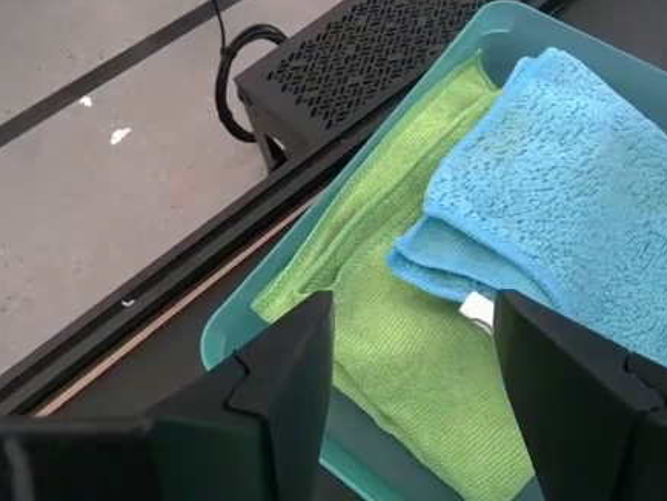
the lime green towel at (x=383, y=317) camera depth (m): 0.226
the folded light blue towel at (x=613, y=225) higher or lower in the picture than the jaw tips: higher
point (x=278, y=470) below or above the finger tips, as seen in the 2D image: below
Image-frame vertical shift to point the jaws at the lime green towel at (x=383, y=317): down
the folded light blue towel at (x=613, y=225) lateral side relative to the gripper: right
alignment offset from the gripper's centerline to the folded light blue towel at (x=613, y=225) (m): 0.100 right / 0.020 down
